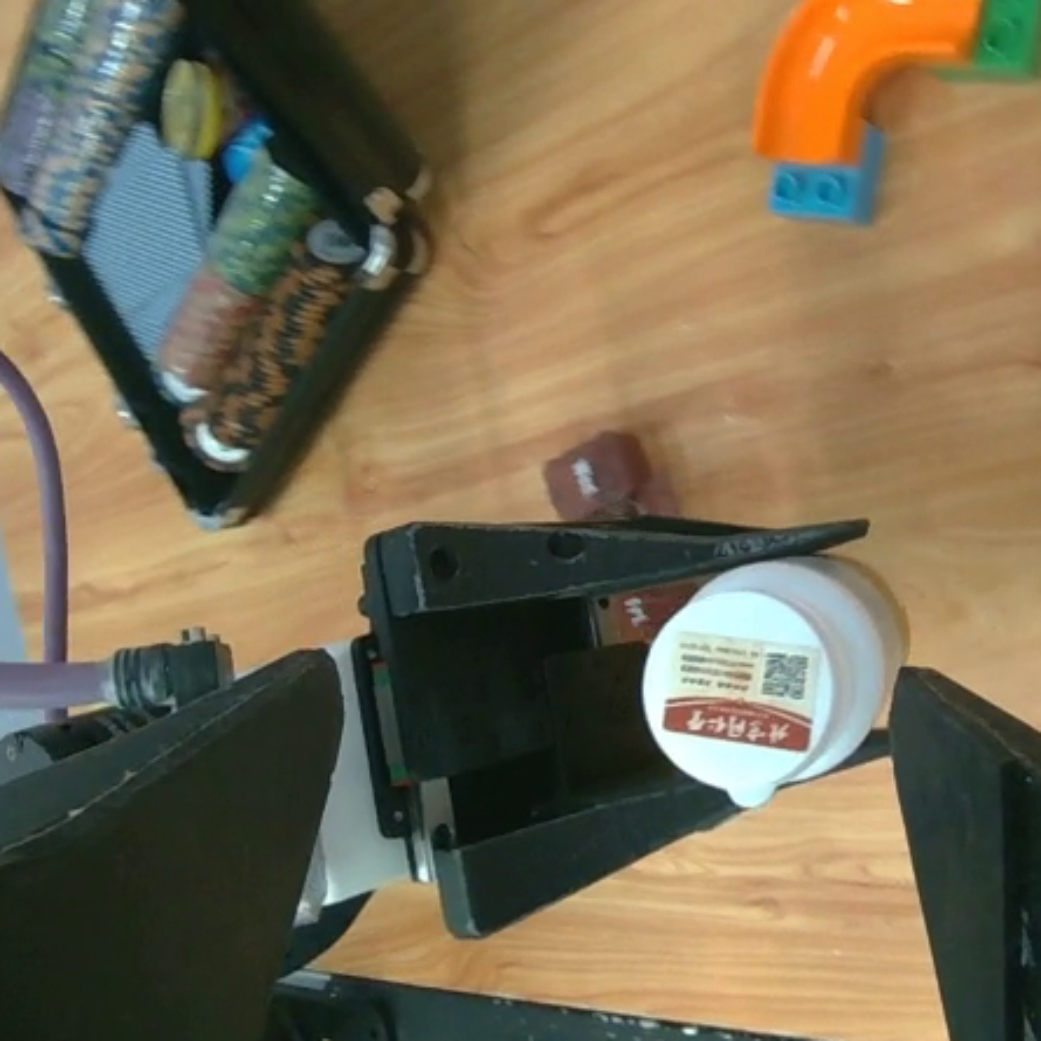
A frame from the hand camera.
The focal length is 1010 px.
Quick one: is the white bottle under 14 centimetres wide?
yes
How far does the camera sit from the white bottle?
roughly 19.5 centimetres
